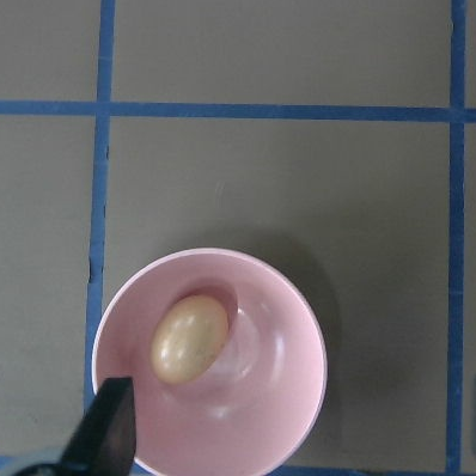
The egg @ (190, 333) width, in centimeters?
Looks like 4.2 centimeters.
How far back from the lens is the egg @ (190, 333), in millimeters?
Looks like 343 millimeters.
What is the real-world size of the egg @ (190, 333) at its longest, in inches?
Approximately 2.3 inches.
